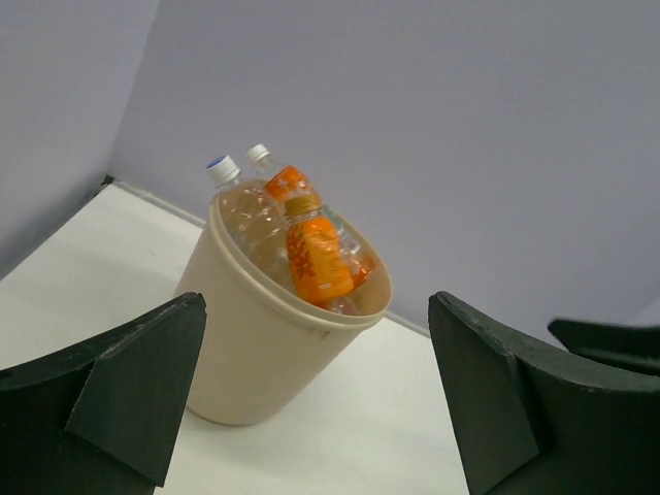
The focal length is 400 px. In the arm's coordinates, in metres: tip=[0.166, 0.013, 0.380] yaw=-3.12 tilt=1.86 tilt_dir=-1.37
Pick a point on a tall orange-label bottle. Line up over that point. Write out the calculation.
Tall orange-label bottle: pixel (320, 270)
Going straight down, the gripper lands: below the picture
Gap right in the picture ≈ 0.070 m
Gap up in the picture ≈ 0.230 m
Picture right, in the arm's axes = (cos(yaw), sin(yaw)) = (cos(-3.12), sin(-3.12)) = (-1.000, -0.022)
Picture up, in the arm's axes = (-sin(yaw), cos(yaw)) = (0.022, -1.000)
Move = gap right × picture right + gap up × picture up = 0.070 × (-1.000, -0.022) + 0.230 × (0.022, -1.000) = (-0.065, -0.232) m
New position = tip + move = (0.166, 0.013) + (-0.065, -0.232) = (0.101, -0.219) m
Length of the move = √((-0.065)² + (-0.232)²) = 0.241 m
Lined up to begin with (within 0.02 m)? 0.241 ≥ 0.02, so no
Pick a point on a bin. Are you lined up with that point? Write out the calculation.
Bin: pixel (269, 340)
Going straight down, the gripper lands: below the picture
Gap right in the picture ≈ 0.050 m
Gap up in the picture ≈ 0.172 m
Picture right, in the arm's axes = (cos(yaw), sin(yaw)) = (cos(-3.12), sin(-3.12)) = (-1.000, -0.022)
Picture up, in the arm's axes = (-sin(yaw), cos(yaw)) = (0.022, -1.000)
Move = gap right × picture right + gap up × picture up = 0.050 × (-1.000, -0.022) + 0.172 × (0.022, -1.000) = (-0.046, -0.173) m
New position = tip + move = (0.166, 0.013) + (-0.046, -0.173) = (0.120, -0.160) m
Length of the move = √((-0.046)² + (-0.173)²) = 0.179 m
Lined up (within 0.02 m)? 0.179 ≥ 0.02, so no
